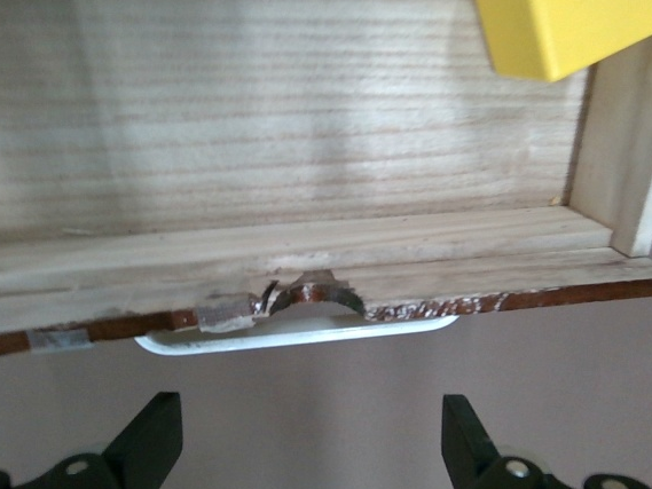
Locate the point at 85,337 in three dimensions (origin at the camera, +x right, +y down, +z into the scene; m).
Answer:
(-0.089, 0.034, 0.165)

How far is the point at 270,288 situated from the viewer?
18.4cm

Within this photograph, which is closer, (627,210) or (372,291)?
(372,291)

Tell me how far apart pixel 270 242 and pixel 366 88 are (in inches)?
3.35

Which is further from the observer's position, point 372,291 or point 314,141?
point 314,141

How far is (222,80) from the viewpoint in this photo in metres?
0.202

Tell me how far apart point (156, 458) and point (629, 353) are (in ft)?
1.466

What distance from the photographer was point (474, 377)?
0.403m

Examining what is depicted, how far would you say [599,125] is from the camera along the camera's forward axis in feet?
0.715

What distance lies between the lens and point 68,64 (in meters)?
0.192

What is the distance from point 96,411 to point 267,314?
0.883 feet

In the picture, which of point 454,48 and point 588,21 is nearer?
point 588,21

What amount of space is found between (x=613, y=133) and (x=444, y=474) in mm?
362

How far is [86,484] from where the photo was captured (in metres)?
0.105

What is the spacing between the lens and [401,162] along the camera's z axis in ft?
0.735

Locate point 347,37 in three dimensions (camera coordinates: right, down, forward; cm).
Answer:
(1.0, -9.4, 20.1)

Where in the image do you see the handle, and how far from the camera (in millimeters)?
(301, 336), 220 millimeters

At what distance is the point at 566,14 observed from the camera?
15.8cm
